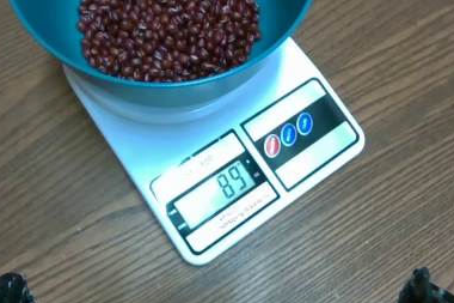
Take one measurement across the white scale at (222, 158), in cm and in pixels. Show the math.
True span ~ 14.9 cm
Edge pixels: (128, 171), (304, 53)
Apparent span = sqrt((304 - 128)**2 + (171 - 53)**2) = 212 px
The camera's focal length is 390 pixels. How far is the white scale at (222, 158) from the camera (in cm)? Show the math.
Depth = focal length * true span / apparent span = 390 * 14.9 / 212 = 27.4 cm
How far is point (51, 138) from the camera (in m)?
0.275
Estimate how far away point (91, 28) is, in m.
0.251
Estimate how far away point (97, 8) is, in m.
0.255
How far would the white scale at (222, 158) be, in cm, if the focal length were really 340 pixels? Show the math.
Depth = focal length * true span / apparent span = 340 * 14.9 / 212 = 23.9 cm
